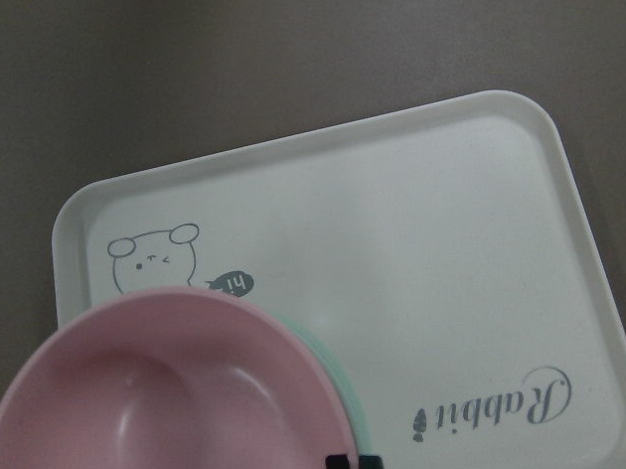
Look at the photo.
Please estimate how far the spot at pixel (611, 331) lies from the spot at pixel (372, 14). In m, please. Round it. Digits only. 0.24
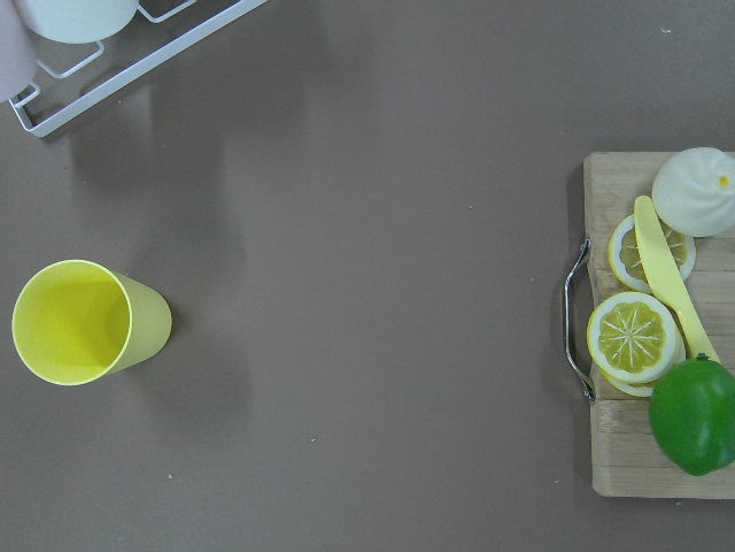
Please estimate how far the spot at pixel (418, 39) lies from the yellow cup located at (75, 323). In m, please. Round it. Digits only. 0.33
